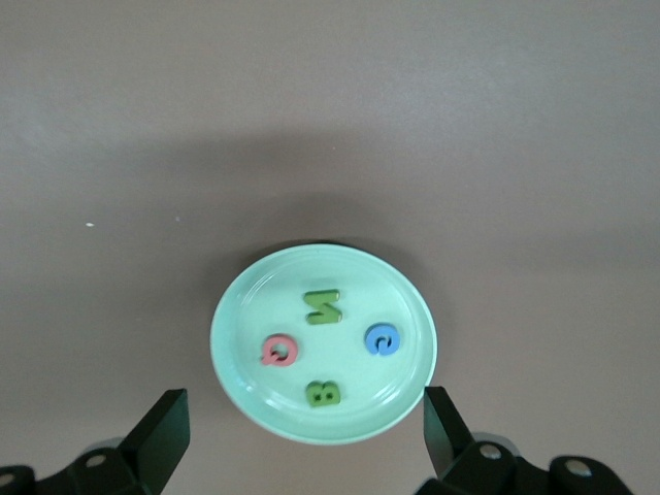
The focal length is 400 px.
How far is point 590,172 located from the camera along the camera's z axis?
0.316 meters

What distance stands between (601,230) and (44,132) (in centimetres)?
47.3

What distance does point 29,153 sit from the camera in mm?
338

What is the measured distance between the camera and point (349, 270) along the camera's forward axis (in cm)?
34.7

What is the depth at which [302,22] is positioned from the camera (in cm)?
29.7

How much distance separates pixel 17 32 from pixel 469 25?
0.349 m

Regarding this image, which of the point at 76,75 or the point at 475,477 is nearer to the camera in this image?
the point at 475,477

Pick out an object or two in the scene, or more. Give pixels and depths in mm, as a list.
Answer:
- pale green plate (257, 309): 363 mm

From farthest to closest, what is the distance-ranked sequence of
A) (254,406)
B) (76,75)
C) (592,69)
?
(254,406) → (76,75) → (592,69)

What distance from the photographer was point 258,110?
0.318 m

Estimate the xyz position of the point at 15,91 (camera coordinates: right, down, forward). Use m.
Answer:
(-0.259, -0.129, 0.324)

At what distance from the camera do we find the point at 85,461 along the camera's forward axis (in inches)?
4.00

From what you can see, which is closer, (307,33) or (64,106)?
(307,33)

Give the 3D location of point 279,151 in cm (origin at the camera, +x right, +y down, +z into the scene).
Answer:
(-4.3, -8.0, 32.6)

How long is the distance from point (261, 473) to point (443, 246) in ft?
1.016

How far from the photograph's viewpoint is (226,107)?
31.8 centimetres

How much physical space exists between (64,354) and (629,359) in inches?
21.30

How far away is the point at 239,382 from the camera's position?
372mm
